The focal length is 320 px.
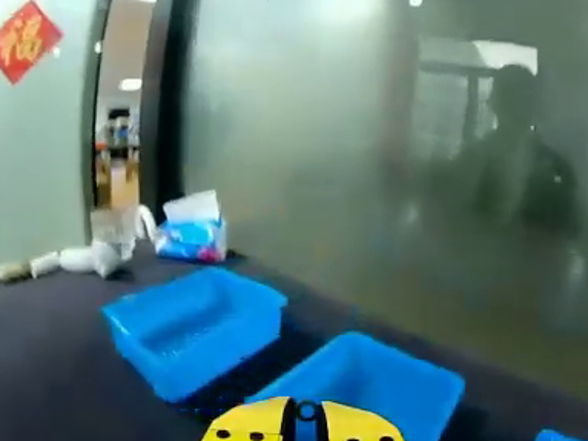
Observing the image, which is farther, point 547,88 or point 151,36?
point 151,36

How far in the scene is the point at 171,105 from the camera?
694 mm

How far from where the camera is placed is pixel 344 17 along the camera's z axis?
389 millimetres

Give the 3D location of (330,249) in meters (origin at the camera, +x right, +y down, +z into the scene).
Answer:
(0.054, 0.042, 0.471)

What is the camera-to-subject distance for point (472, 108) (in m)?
0.304

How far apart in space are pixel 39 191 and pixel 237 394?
1563 mm

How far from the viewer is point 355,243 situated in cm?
43.9

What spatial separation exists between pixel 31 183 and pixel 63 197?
19.6cm

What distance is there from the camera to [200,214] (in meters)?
0.543

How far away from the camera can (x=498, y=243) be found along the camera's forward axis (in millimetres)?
306

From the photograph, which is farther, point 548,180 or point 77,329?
point 77,329

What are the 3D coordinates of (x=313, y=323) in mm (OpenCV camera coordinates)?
(25, 128, 391)

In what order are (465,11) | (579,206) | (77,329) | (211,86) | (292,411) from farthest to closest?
1. (211,86)
2. (77,329)
3. (465,11)
4. (579,206)
5. (292,411)

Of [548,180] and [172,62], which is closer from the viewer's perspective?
[548,180]

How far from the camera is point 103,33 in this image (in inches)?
48.21

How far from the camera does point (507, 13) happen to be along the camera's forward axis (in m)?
0.247

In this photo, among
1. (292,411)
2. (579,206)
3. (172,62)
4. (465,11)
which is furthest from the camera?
(172,62)

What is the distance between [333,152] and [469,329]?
0.959ft

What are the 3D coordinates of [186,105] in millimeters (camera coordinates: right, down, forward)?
(-248, -269, 691)

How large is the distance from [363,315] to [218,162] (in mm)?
406

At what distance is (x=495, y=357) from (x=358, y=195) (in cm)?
27.4

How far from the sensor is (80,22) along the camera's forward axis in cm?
111.9

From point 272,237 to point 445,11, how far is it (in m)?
0.435
